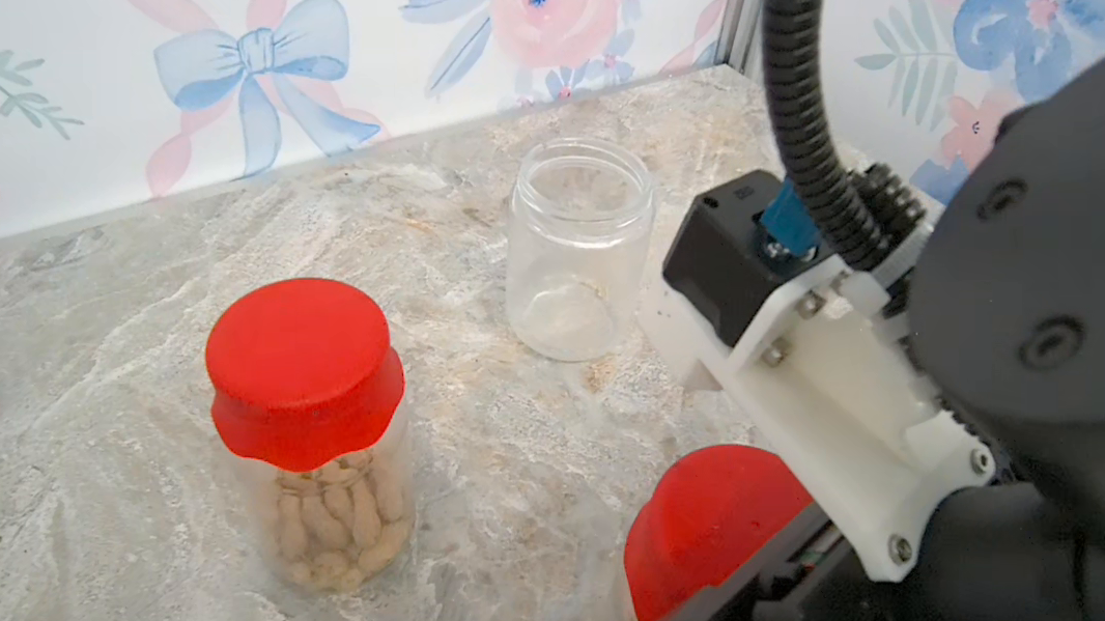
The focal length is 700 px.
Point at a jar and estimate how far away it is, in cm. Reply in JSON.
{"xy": [308, 380], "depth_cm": 23.9}
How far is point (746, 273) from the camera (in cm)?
15.9
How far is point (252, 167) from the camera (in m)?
0.567
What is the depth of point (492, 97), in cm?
65.5
